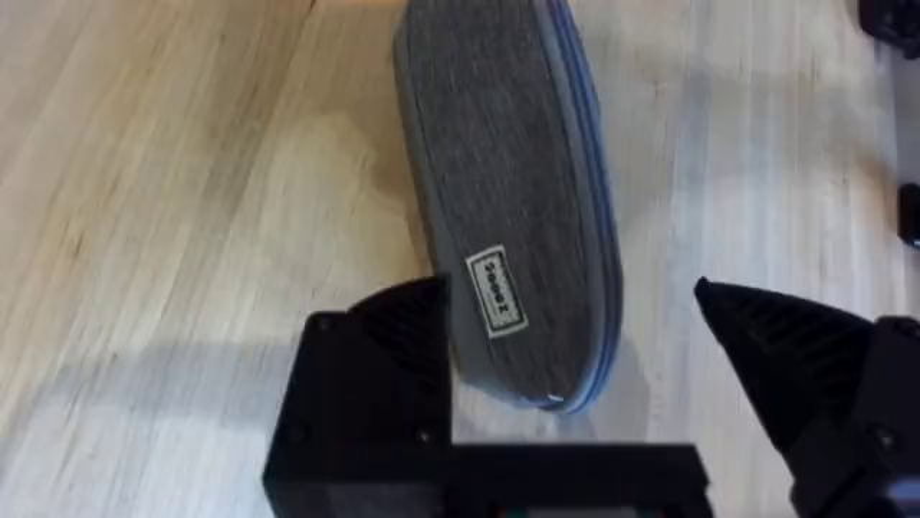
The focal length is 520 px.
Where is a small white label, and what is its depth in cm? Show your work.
Location: (499, 302)
Opposite edges: (483, 251), (509, 333)
Size in the image = √((509 - 483)² + (333 - 251)²) = 86 px
Actual size ≈ 3.7 cm
Distance from the camera = focal length × actual size / size in the image = 520 × 3.7 / 86 = 22.4 cm
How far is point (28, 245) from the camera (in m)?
0.221
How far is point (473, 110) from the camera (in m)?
0.225
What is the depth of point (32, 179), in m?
0.229
